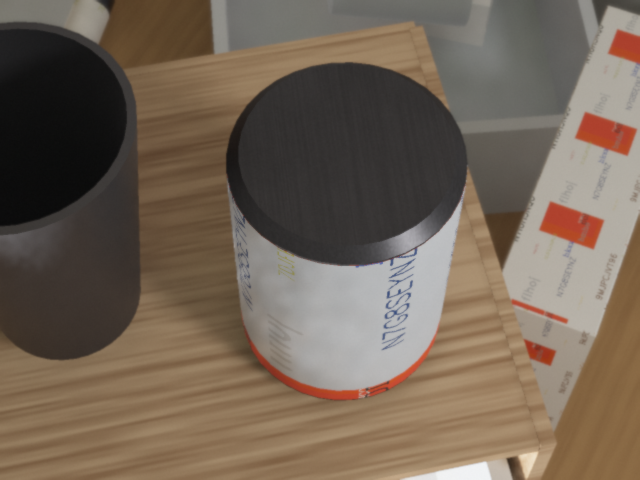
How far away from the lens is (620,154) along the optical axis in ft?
2.334

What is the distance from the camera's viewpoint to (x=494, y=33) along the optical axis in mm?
1150

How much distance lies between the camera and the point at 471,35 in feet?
3.714

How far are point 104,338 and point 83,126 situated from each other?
0.080 m

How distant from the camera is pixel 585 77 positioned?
738 mm

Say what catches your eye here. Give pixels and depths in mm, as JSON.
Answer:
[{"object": "can", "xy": [344, 225], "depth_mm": 377}]

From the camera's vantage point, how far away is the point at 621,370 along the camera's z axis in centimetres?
99.0

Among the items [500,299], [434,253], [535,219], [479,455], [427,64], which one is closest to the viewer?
[434,253]

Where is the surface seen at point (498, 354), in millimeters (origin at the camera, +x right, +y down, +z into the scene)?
(66, 43, 477)

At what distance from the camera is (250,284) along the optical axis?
0.421 meters

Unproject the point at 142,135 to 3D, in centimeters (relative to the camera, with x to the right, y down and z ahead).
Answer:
(-7.3, -4.3, 52.6)

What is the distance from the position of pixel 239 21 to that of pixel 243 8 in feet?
0.050

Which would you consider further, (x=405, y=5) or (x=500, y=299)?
(x=405, y=5)

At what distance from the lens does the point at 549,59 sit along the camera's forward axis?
1128 mm

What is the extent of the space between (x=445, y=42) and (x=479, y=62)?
0.120ft

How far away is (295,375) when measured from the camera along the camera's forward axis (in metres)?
0.454

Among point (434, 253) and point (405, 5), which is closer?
point (434, 253)

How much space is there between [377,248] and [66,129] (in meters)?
0.134
